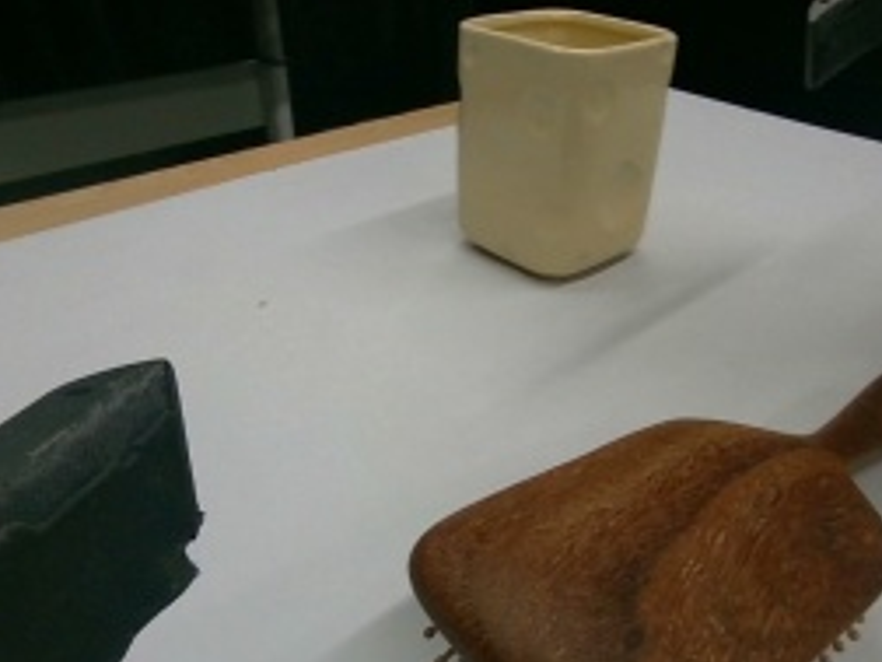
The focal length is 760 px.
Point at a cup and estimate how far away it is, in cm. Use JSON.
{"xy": [561, 71], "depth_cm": 31.9}
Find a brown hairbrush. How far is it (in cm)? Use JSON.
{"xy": [652, 583], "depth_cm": 16.6}
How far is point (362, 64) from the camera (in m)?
2.349
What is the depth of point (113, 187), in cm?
48.6
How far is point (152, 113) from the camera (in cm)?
161.1
